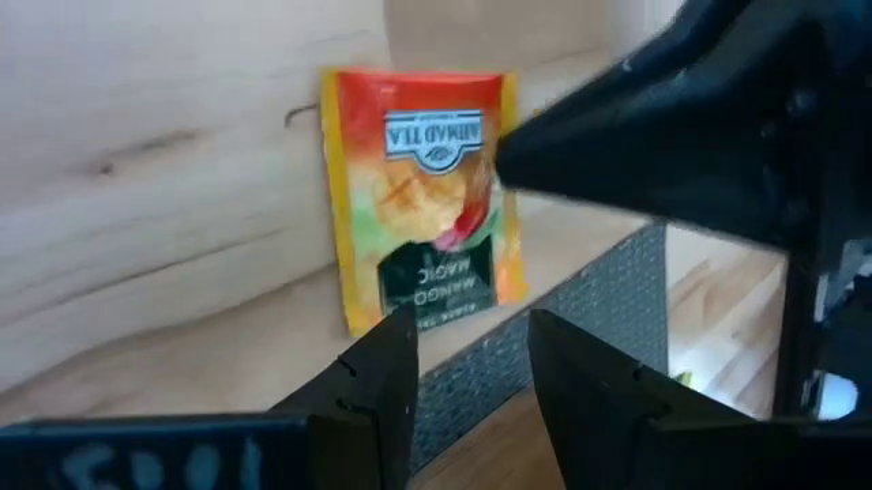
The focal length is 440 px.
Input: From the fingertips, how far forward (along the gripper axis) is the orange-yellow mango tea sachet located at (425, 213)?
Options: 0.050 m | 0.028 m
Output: 0.028 m
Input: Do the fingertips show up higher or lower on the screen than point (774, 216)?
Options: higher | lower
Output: lower
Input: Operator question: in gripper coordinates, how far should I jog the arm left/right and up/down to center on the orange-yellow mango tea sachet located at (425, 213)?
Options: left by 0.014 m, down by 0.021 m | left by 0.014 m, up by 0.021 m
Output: left by 0.014 m, up by 0.021 m
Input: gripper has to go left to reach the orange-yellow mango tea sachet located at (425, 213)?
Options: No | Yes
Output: Yes
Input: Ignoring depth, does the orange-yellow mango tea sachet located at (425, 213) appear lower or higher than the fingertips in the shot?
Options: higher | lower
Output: higher
